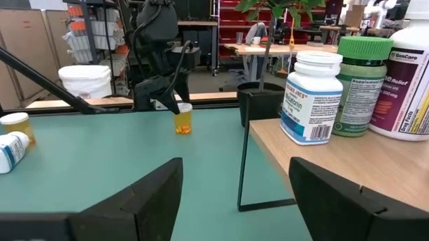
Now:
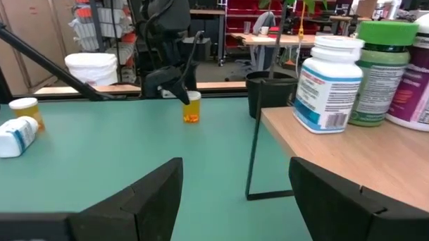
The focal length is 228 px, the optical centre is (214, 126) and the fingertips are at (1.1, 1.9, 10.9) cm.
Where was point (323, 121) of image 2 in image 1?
[308, 133]
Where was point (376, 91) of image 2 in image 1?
[357, 103]
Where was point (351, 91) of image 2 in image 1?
[333, 104]
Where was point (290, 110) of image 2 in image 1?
[277, 122]
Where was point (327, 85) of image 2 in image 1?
[310, 99]
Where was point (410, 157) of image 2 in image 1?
[391, 166]
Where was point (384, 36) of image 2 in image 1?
[362, 51]
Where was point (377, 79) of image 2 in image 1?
[358, 91]
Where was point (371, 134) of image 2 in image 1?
[355, 145]
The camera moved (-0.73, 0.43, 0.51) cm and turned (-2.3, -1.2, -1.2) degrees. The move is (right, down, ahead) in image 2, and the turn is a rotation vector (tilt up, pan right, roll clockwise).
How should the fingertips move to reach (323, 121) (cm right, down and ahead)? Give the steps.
Match in image 1: (308, 133)
Lens distortion: small
With the camera's turn undone = (308, 133) rotated by (2.3, 1.2, 1.2) degrees = (314, 126)
Parallax in x = 314 - 323 = -9 px, too small to triangulate
Depth by eye ≈ 20.6 cm
Right of the camera ≈ 10.0 cm
Down from the camera ≈ -0.5 cm
From the fingertips = (right, down, depth) - fingertips = (10.0, -0.5, 20.6) - (1.1, 1.9, 10.9) = (8.9, -2.4, 9.7) cm
If I closed now, would that point be between the fingertips? no
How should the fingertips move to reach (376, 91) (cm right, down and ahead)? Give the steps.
Match in image 1: (357, 103)
Lens distortion: small
With the camera's turn undone = (357, 103) rotated by (2.3, 1.2, 1.2) degrees = (365, 96)
Parallax in x = 365 - 376 = -11 px
Pixels from centre = 365 - 214 = 151 px
Depth = (focal length × move right - pixels from centre × move ahead) / parallax = (228 × (-0.73) - 151 × 0.51) / (-11) = (-166.44 - 77.01) / (-11) = -243.45 / (-11) = 22.1 cm
Right of the camera ≈ 15.9 cm
Down from the camera ≈ -3.4 cm
From the fingertips = (right, down, depth) - fingertips = (15.9, -3.4, 22.1) - (1.1, 1.9, 10.9) = (14.8, -5.3, 11.2) cm
If I closed now, would that point be between the fingertips? no
